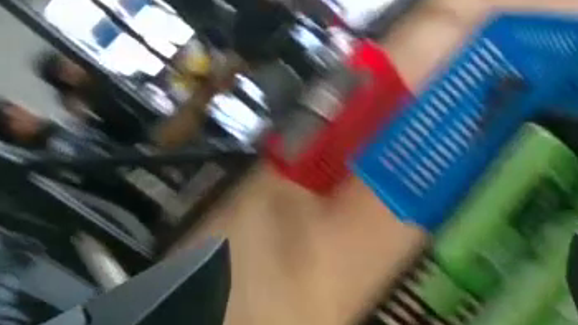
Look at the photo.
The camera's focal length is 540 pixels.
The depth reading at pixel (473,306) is 9.8 inches.
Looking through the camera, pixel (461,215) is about 9.8 inches away.
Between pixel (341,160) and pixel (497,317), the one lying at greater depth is pixel (341,160).
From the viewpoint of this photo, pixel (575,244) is 3.9 inches away.
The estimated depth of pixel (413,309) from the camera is 10.3 inches.
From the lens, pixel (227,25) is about 22.7 inches away.
